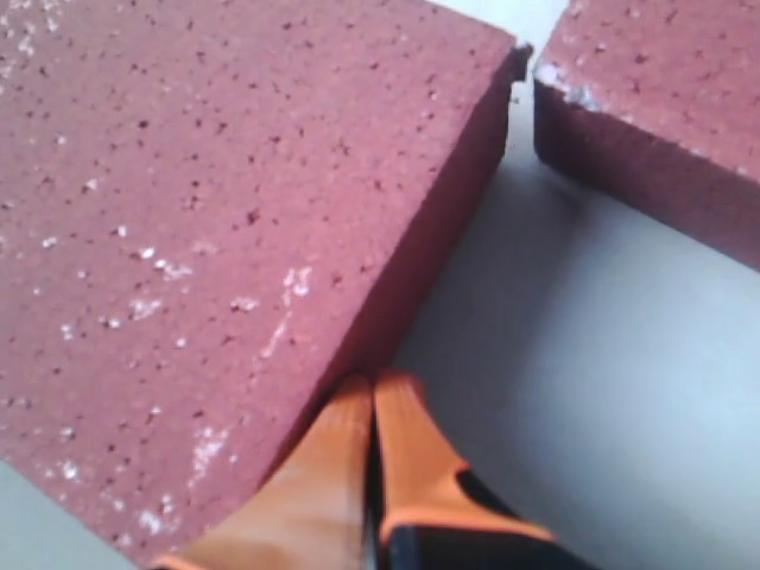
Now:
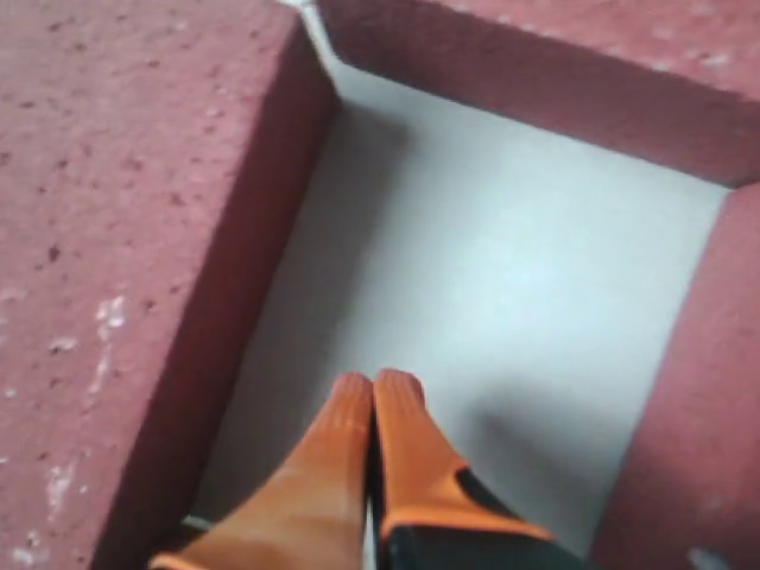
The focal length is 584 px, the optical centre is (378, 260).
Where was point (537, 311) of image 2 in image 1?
[717, 390]
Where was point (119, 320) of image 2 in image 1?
[304, 289]
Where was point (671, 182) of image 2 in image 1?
out of view
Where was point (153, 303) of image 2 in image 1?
[341, 278]
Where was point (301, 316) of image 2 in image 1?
[454, 334]
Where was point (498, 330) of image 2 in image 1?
[667, 400]
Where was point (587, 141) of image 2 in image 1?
out of view
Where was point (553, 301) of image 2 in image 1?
[739, 383]
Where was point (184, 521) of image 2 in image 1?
hidden
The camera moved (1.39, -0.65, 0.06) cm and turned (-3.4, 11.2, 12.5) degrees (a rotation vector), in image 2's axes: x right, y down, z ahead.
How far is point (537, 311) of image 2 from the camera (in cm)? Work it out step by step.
Match in image 1: (717, 390)
Lens distortion: small
Without the rotation = (717, 390) rotated by (3.4, -11.2, -12.5) degrees = (591, 287)
Disparity in x = 591 - 537 = 54 px
Pixels from centre = 591 - 378 = 213 px
Depth = (focal length · move right - pixels from centre · move ahead) / disparity = (584 · 1.39 - 213 · 0.06) / 54 = (811.76 - 12.78) / 54 = 798.98 / 54 = 14.8 cm
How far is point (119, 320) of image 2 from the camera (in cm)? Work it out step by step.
Match in image 1: (304, 289)
Lens distortion: small
Without the rotation = (304, 289) rotated by (3.4, -11.2, -12.5) degrees = (189, 284)
Disparity in x = 189 - 119 = 70 px
Pixels from centre = 189 - 378 = -189 px
Depth = (focal length · move right - pixels from centre · move ahead) / disparity = (584 · 1.39 - (-189) · 0.06) / 70 = (811.76 - (-11.34)) / 70 = 823.1 / 70 = 11.8 cm
